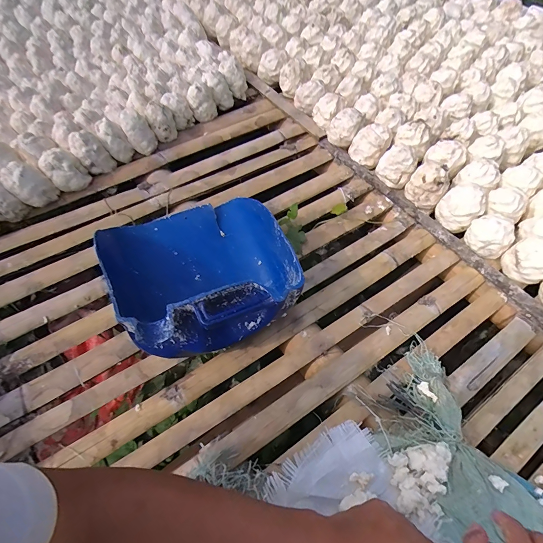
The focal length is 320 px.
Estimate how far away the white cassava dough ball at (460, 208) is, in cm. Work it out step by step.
Edges: (442, 226), (481, 187)
Actual size ≈ 12.0 cm
Apparent size = √((481 - 442)² + (226 - 187)²) = 55 px
Depth = focal length · actual size / apparent size = 320 · 12.0 / 55 = 69.8 cm
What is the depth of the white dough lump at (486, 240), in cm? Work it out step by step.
Edges: (463, 238), (515, 237)
Actual size ≈ 10.9 cm
Apparent size = √((515 - 463)² + (238 - 237)²) = 52 px
Depth = focal length · actual size / apparent size = 320 · 10.9 / 52 = 67.1 cm
